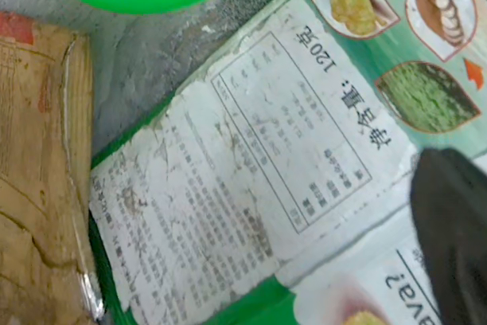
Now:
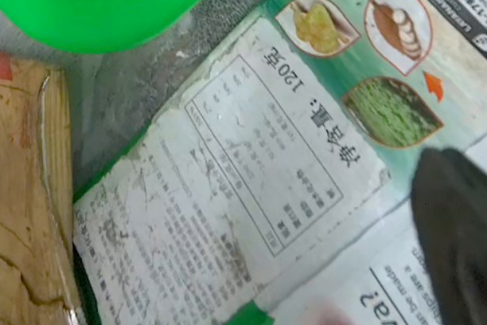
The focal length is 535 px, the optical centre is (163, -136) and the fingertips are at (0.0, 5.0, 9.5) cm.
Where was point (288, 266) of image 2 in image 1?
[312, 243]
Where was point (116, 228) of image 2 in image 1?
[135, 196]
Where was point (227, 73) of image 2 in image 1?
[256, 49]
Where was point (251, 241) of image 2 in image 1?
[275, 217]
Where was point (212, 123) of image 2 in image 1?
[239, 98]
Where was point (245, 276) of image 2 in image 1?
[267, 250]
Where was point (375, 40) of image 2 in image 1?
[415, 24]
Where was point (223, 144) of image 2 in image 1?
[249, 120]
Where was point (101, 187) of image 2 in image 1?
[120, 155]
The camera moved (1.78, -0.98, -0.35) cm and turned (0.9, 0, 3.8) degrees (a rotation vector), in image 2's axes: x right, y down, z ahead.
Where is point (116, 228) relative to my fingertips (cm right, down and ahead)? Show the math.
Match in image 1: (135, 196)
Lens distortion: small
With the camera's turn undone = (135, 196) rotated by (-0.9, 0, -3.8) degrees = (157, 209)
Shift in x = 157 - 116 = 41 px
Pixels from centre = 157 - 163 = -6 px
Depth = (focal length * move right - pixels from centre * move ahead) / shift = (535 * 1.78 - (-6) * (-0.35)) / 41 = (952.3 - 2.1) / 41 = 950.2 / 41 = 23.2 cm
Right of the camera ≈ -2.0 cm
Down from the camera ≈ 14.7 cm
From the fingertips = (right, down, depth) - fingertips = (-2.0, 14.7, 23.2) - (0.0, 5.0, 9.5) = (-2.0, 9.7, 13.7) cm
Between the fingers? no
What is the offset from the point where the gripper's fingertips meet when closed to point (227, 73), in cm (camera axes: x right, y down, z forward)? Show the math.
Match in image 1: (256, 49)
Lens distortion: small
With the camera's turn undone = (256, 49) rotated by (-0.9, 0, -3.8) degrees = (269, 52)
Shift in x = 269 - 227 = 42 px
Pixels from centre = 269 - 163 = 106 px
Depth = (focal length * move right - pixels from centre * move ahead) / shift = (535 * 1.78 - 106 * (-0.35)) / 42 = (952.3 - (-37.1)) / 42 = 989.4 / 42 = 23.6 cm
Right of the camera ≈ 2.8 cm
Down from the camera ≈ 8.6 cm
From the fingertips = (right, down, depth) - fingertips = (2.8, 8.6, 23.6) - (0.0, 5.0, 9.5) = (2.8, 3.6, 14.1) cm
Between the fingers? no
